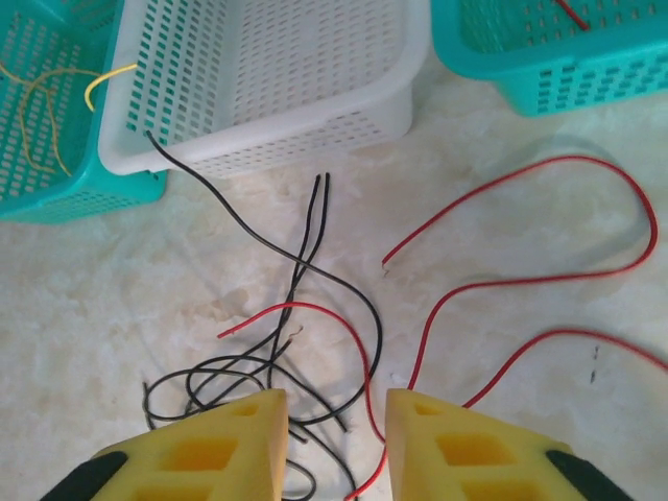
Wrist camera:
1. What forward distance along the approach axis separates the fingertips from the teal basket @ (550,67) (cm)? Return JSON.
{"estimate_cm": 13.6}
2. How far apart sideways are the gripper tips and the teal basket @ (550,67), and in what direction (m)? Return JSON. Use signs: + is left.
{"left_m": -0.099}
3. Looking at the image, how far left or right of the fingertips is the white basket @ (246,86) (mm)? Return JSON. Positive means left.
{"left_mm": 87}
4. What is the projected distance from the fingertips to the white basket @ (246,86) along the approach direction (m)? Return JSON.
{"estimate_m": 0.375}
